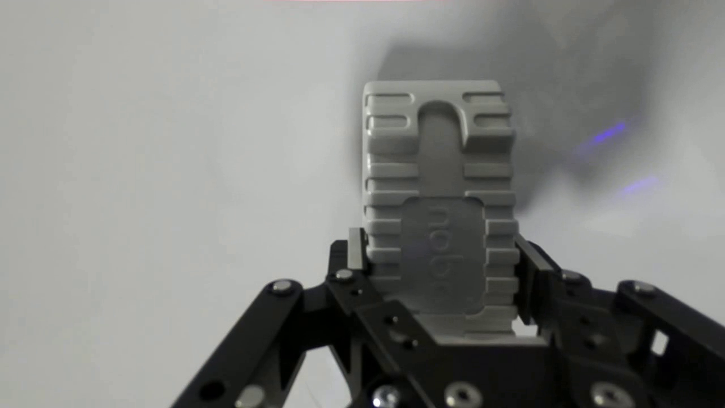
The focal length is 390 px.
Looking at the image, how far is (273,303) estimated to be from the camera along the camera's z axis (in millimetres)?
111

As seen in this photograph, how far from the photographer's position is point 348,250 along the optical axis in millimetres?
143

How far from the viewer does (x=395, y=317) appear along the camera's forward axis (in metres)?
0.096

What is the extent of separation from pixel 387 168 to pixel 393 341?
0.214 feet

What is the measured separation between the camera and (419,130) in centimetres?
13.9

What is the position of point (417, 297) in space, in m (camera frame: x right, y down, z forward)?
(0.021, 0.033, 0.137)

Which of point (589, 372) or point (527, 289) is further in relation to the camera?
point (527, 289)

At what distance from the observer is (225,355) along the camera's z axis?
9.0cm

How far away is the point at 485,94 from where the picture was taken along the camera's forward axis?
14.4cm

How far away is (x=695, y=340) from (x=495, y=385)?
0.056 meters

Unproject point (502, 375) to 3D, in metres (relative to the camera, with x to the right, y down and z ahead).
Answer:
(0.032, 0.038, 0.085)

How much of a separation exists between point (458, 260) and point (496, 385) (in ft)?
0.191

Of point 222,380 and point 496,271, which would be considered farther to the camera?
point 496,271

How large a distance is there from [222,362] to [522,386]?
0.066m

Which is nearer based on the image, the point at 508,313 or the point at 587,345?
the point at 587,345

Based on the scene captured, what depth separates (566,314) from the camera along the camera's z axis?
0.322 feet

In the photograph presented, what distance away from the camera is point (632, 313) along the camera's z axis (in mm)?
112
